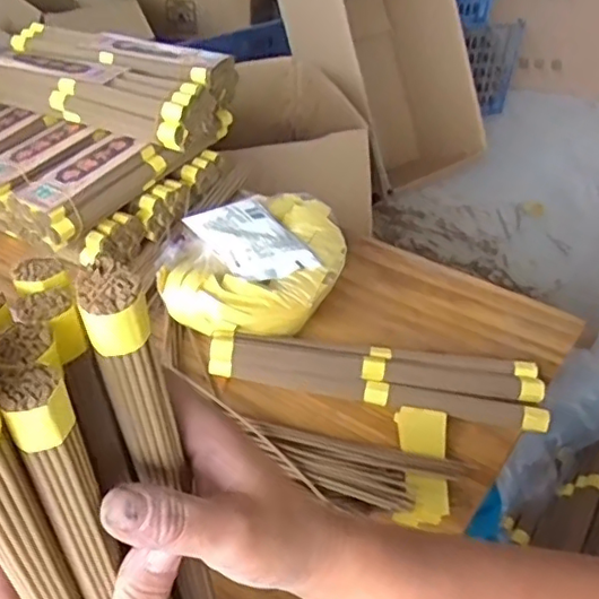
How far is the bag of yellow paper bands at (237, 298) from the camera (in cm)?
73.4
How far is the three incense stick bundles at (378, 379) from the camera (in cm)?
62.0
